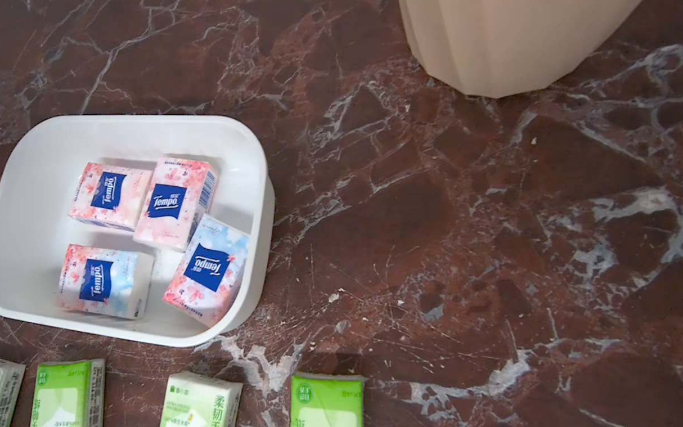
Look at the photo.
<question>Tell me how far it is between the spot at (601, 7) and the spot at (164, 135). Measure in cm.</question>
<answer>31.1 cm</answer>
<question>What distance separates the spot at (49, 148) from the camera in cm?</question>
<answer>32.9 cm</answer>
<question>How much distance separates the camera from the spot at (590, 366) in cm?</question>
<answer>27.4 cm</answer>
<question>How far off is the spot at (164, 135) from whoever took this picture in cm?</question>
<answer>31.7 cm</answer>
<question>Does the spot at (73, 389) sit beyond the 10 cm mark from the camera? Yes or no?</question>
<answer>Yes</answer>
